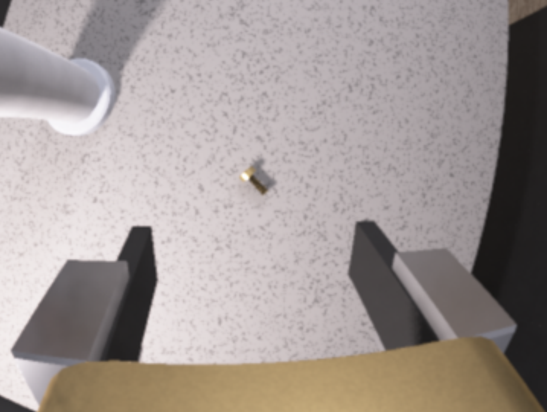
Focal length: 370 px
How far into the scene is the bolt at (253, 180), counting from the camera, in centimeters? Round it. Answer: 40 cm
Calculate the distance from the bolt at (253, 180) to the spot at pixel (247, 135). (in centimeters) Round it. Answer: 5 cm
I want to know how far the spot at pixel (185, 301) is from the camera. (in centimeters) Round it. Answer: 42 cm
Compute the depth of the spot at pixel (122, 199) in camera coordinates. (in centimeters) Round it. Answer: 40 cm
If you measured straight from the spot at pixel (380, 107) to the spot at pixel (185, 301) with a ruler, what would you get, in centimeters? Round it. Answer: 32 cm
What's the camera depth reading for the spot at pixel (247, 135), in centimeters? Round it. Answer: 41 cm
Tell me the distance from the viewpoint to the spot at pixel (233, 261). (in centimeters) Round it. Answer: 42 cm
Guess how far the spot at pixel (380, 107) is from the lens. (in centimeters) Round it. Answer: 41 cm
